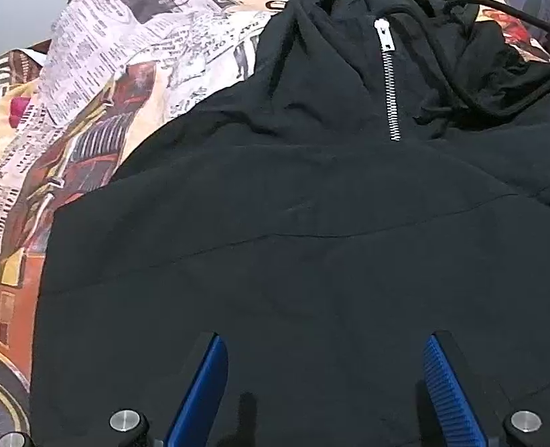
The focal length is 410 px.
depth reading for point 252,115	269 mm
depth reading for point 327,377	155 mm
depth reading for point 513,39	466 mm
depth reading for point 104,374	190 mm
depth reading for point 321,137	260 mm
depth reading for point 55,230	287 mm
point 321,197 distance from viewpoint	226 mm
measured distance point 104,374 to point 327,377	117 mm
